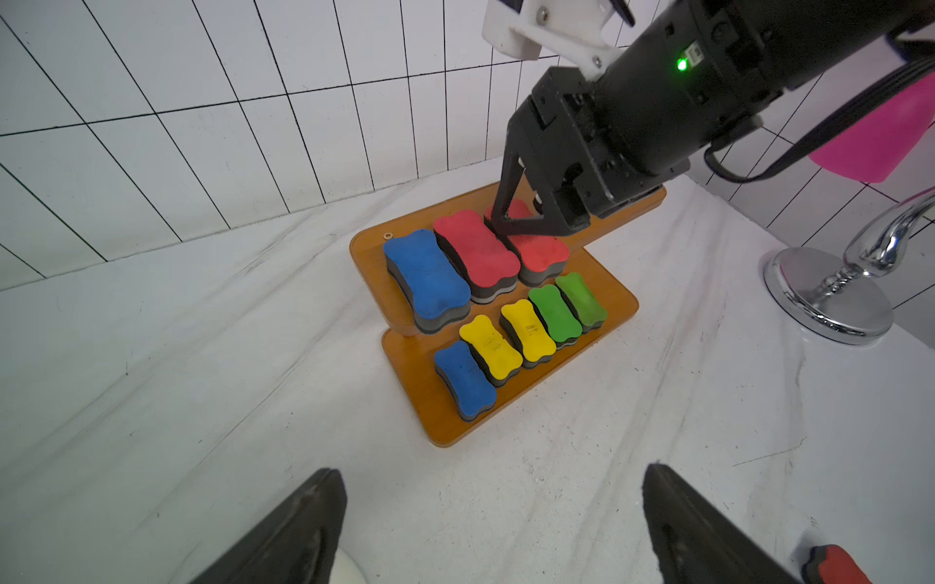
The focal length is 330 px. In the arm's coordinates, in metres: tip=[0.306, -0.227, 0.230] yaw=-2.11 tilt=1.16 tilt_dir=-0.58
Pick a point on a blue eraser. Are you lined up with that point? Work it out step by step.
Blue eraser: pixel (472, 390)
Going straight down, the gripper lands at: (457, 544)
Error right in the image: about 0.009 m
Error up in the image: about 0.106 m
Image right, in the arm's axes = (cos(yaw), sin(yaw)) = (cos(-2.11), sin(-2.11)) = (-0.513, -0.858)
Image up, in the arm's axes = (-sin(yaw), cos(yaw)) = (0.858, -0.513)
Move = error right * image right + error up * image up = 0.009 * (-0.513, -0.858) + 0.106 * (0.858, -0.513) = (0.086, -0.062) m
Target = tip + move = (0.306, -0.227) + (0.086, -0.062) = (0.392, -0.289) m
Distance to move = sqrt(0.086^2 + (-0.062)^2) = 0.106 m
Lined up (within 0.02 m)? 0.106 >= 0.02, so no
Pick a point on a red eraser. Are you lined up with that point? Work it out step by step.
Red eraser: pixel (485, 262)
Going straight down, the gripper lands at: (457, 544)
Error right in the image: about 0.006 m
Error up in the image: about 0.132 m
Image right, in the arm's axes = (cos(yaw), sin(yaw)) = (cos(-2.11), sin(-2.11)) = (-0.513, -0.858)
Image up, in the arm's axes = (-sin(yaw), cos(yaw)) = (0.858, -0.513)
Move = error right * image right + error up * image up = 0.006 * (-0.513, -0.858) + 0.132 * (0.858, -0.513) = (0.110, -0.073) m
Target = tip + move = (0.306, -0.227) + (0.110, -0.073) = (0.416, -0.300) m
Distance to move = sqrt(0.110^2 + (-0.073)^2) = 0.132 m
Lined up (within 0.02 m)? 0.132 >= 0.02, so no
